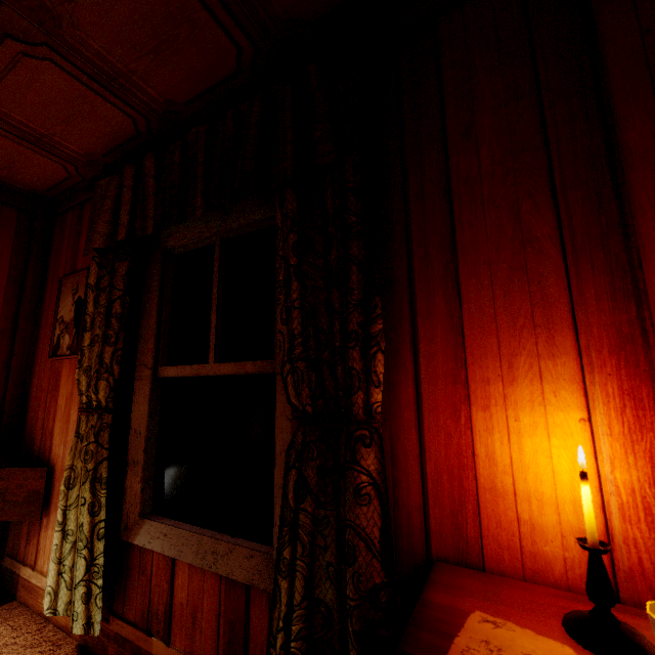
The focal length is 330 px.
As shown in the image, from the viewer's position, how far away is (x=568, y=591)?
0.85 m

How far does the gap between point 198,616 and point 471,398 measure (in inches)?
58.8

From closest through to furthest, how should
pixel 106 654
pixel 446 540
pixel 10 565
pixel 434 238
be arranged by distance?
pixel 446 540 → pixel 434 238 → pixel 106 654 → pixel 10 565

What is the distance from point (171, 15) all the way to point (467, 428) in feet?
6.66

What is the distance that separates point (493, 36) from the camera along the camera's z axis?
1.18 metres

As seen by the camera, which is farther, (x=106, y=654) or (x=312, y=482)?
(x=106, y=654)

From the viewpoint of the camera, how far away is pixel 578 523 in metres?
0.87

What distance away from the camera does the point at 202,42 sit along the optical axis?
4.98 ft

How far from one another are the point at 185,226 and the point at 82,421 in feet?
4.06

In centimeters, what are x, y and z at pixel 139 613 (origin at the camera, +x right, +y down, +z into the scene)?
(-91, 139, 159)

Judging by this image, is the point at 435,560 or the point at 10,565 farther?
the point at 10,565

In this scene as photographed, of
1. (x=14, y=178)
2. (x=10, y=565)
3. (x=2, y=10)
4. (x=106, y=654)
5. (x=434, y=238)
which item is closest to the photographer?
(x=434, y=238)

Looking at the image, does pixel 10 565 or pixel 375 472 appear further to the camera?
pixel 10 565

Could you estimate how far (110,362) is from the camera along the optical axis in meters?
1.78

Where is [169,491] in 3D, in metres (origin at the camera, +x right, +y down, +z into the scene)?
(-0.81, 0.84, 1.68)

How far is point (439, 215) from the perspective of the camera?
1175 mm

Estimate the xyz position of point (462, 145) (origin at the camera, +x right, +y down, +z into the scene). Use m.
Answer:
(0.48, -0.65, 1.17)

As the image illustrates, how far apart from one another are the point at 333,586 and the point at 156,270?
177cm

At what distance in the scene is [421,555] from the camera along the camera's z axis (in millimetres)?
1034

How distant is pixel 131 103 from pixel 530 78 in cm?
197

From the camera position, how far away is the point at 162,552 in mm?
1515

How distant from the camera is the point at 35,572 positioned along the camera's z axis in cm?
209

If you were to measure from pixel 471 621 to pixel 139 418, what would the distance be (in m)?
1.70
